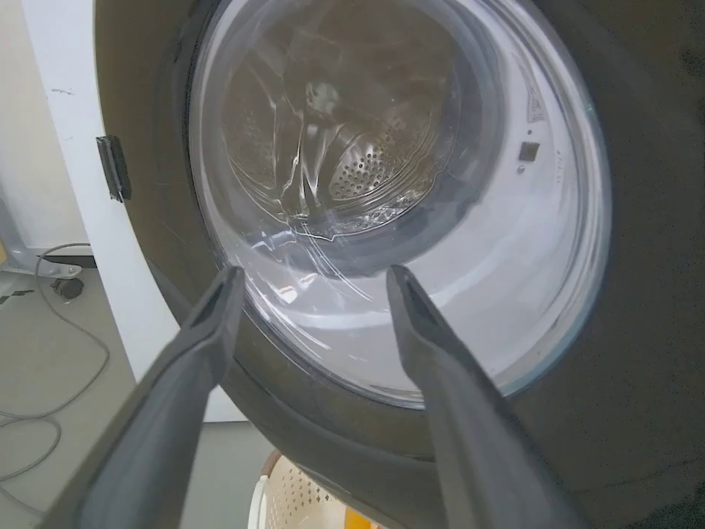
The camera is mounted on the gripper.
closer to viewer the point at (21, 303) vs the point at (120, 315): The point at (120, 315)
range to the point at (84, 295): 871mm
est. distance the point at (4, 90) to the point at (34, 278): 484mm
